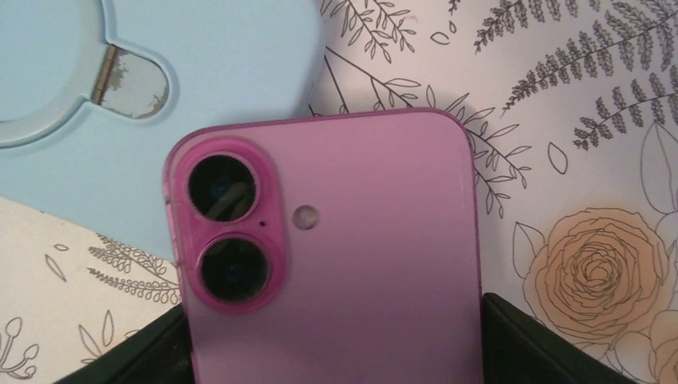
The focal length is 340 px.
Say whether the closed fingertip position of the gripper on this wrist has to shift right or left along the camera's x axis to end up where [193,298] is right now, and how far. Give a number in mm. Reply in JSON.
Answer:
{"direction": "left", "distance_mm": 35}

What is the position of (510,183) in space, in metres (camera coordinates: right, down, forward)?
(0.047, -0.003, 0.095)

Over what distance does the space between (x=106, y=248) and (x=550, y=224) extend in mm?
125

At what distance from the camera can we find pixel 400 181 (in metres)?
0.076

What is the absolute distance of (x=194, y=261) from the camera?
74mm

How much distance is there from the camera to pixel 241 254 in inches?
2.92

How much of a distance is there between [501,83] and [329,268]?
0.222 ft

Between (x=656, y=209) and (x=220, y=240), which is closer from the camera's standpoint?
(x=220, y=240)

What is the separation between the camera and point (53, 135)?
8.2 cm

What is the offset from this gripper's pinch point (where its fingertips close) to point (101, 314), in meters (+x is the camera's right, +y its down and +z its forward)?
(-0.070, 0.000, 0.002)

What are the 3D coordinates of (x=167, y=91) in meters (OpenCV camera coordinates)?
(-0.041, -0.025, 0.081)

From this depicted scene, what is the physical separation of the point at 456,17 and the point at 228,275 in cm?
8.8

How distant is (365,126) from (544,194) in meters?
0.057

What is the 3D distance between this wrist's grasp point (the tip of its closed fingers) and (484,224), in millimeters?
46

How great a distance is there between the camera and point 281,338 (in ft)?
0.259

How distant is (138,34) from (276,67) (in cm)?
3.4

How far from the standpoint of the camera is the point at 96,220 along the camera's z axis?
0.083 metres

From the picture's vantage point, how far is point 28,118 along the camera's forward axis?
83 millimetres

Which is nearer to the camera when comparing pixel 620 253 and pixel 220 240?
pixel 220 240

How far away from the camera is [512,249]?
0.096 m

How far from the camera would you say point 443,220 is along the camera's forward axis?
78 millimetres

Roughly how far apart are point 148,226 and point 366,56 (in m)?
0.071

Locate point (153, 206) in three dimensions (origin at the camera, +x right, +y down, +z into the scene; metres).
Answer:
(-0.045, 0.003, 0.082)
